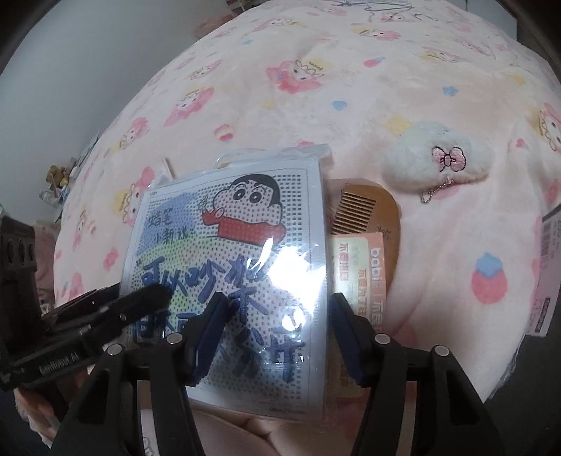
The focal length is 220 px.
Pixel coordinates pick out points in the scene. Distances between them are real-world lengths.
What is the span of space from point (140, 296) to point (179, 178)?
0.109 metres

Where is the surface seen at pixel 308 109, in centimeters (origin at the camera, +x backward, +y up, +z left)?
(-19.7, 13.7, -3.3)

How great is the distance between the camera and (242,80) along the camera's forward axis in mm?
227

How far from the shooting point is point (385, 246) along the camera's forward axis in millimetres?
121

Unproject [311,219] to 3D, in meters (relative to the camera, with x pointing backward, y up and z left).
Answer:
(-0.128, 0.012, -0.020)

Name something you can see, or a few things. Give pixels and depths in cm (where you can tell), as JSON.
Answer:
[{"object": "clear plastic pouch", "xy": [238, 246]}, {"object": "labelled pink pack", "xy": [547, 267]}, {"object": "wooden comb", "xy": [365, 214], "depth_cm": 13.2}, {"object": "fluffy white purse", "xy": [438, 165], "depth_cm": 11.8}]

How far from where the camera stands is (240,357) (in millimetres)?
108

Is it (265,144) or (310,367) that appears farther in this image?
(265,144)

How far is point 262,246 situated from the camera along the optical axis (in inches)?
5.06

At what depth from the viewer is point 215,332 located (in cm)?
8.9

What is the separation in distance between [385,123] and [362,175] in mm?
70

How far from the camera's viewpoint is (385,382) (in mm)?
50

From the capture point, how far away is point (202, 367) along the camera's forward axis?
68 millimetres

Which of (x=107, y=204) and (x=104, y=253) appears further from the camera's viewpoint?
(x=107, y=204)

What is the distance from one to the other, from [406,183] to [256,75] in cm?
23.5

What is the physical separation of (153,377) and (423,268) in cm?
14.5

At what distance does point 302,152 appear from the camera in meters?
0.164

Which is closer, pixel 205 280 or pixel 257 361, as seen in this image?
pixel 257 361
